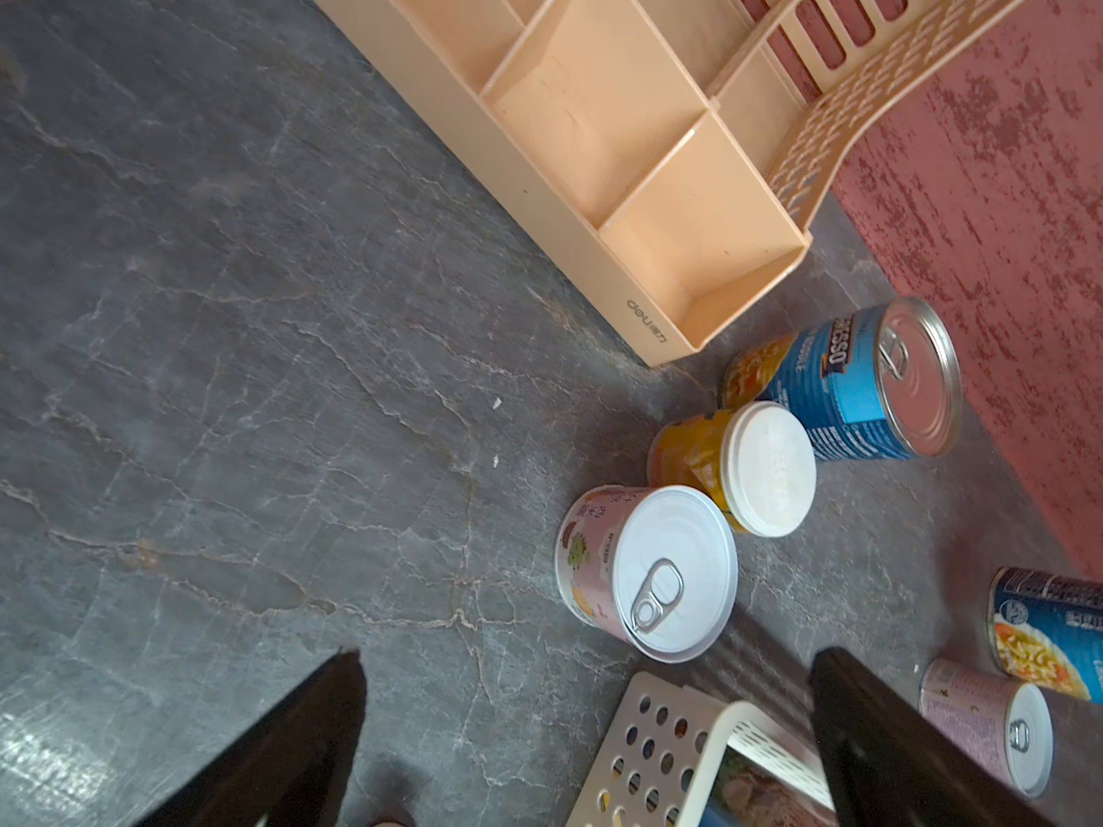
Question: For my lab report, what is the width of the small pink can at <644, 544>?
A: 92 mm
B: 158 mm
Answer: A: 92 mm

